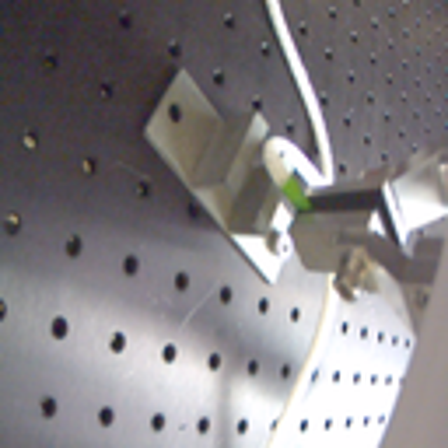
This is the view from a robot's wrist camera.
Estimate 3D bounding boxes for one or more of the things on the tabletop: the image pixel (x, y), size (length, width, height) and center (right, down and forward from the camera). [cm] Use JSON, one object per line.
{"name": "silver metal bracket", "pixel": [218, 162], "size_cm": [8.6, 3.1, 2.8], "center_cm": [0.9, -1.4, 15.9]}

